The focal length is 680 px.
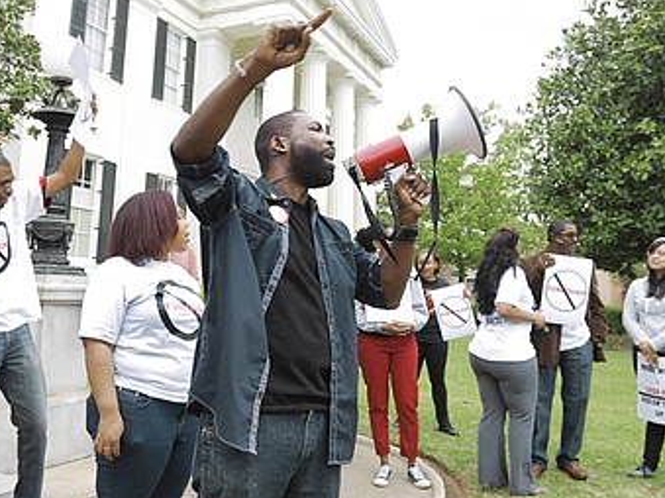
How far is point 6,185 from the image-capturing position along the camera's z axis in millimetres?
3556

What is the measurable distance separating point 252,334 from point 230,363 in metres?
0.11

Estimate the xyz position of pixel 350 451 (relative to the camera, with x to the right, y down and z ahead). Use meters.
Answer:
(0.05, 0.65, 2.24)

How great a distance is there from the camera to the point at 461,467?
6.33 metres

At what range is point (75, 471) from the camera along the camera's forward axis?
5.11m

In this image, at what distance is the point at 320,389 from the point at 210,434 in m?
0.37

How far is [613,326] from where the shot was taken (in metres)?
22.4

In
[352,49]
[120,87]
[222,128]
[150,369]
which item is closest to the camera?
[222,128]

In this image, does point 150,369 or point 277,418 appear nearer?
point 277,418

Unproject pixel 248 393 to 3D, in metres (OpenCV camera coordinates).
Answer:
(-0.26, 0.43, 2.04)

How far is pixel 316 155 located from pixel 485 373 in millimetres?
3759

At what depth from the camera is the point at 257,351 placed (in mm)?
2063

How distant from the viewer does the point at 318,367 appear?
2231 mm

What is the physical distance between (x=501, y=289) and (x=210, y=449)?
3.81 meters

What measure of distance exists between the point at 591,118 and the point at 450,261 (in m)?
14.3

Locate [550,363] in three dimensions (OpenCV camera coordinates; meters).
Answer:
(1.84, 0.97, 6.02)

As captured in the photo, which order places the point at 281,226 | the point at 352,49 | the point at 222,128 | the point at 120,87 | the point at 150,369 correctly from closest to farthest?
the point at 222,128 < the point at 281,226 < the point at 150,369 < the point at 120,87 < the point at 352,49

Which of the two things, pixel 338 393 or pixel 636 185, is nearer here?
pixel 338 393

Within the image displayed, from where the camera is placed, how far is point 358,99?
84.8 ft

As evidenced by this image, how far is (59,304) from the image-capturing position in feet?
18.3

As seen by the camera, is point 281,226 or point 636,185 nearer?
point 281,226

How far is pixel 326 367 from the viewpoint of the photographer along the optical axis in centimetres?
225

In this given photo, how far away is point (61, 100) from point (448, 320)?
4.64 meters
